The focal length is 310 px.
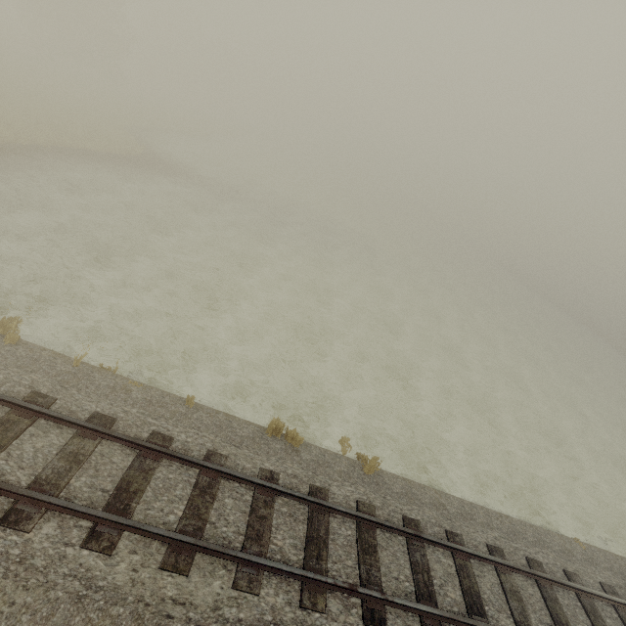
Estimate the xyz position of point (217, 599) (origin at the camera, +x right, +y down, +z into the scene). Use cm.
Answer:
(-176, 527, 576)

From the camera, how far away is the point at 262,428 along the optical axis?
945 cm

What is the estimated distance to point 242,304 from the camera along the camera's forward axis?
634 inches

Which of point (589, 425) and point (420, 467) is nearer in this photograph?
point (420, 467)

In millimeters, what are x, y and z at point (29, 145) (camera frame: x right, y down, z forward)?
(-17486, -10359, 19328)

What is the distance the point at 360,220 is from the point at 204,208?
2852 centimetres

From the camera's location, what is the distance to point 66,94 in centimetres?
2966

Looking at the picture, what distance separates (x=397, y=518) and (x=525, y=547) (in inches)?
186

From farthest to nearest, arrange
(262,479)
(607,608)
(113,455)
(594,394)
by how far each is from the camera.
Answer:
(594,394) → (607,608) → (262,479) → (113,455)

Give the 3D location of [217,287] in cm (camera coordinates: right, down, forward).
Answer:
(-497, -135, 1633)

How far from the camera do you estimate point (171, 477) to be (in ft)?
23.1

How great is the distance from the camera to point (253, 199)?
101 ft

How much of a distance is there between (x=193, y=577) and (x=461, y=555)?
6946 mm

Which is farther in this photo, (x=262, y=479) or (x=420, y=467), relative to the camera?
(x=420, y=467)

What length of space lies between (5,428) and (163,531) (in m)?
3.92

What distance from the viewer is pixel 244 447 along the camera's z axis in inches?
334

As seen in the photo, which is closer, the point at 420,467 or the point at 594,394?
the point at 420,467

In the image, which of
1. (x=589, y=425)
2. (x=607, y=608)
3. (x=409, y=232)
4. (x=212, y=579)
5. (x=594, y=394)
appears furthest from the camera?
(x=409, y=232)

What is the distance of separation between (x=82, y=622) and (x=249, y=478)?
3.47m

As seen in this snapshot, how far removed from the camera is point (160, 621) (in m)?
5.34

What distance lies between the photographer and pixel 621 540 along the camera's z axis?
13.8 m
